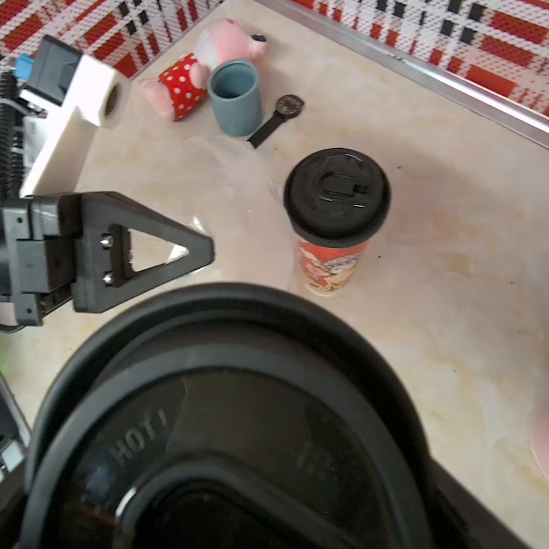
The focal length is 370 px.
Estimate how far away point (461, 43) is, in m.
0.542
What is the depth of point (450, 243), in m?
0.452
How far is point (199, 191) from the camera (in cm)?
55.7
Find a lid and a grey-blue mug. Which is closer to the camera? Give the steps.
Lid: at (338, 190), depth ~ 30.4 cm
Grey-blue mug: at (236, 76), depth ~ 55.4 cm
Depths: 30.4 < 55.4
Answer: lid
